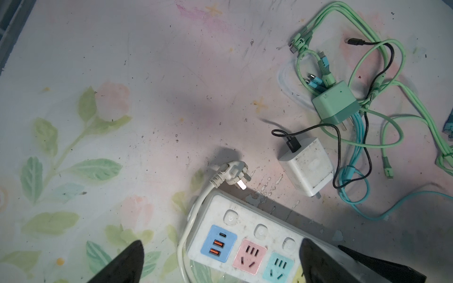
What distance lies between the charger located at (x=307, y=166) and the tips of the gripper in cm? 16.8
